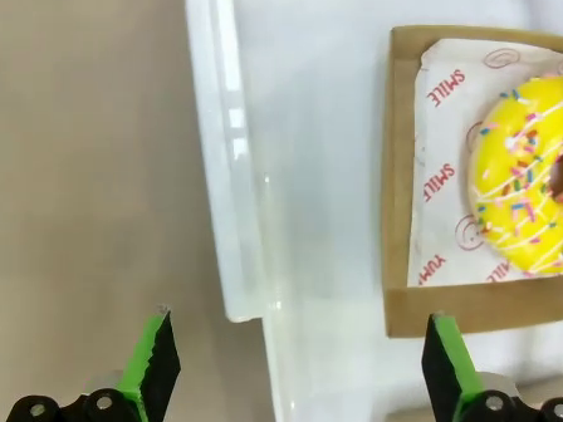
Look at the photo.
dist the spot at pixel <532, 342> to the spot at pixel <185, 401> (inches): 7.9
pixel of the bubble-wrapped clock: Not visible.
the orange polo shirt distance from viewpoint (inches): Orange polo shirt not found.
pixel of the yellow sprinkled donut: <549, 189>
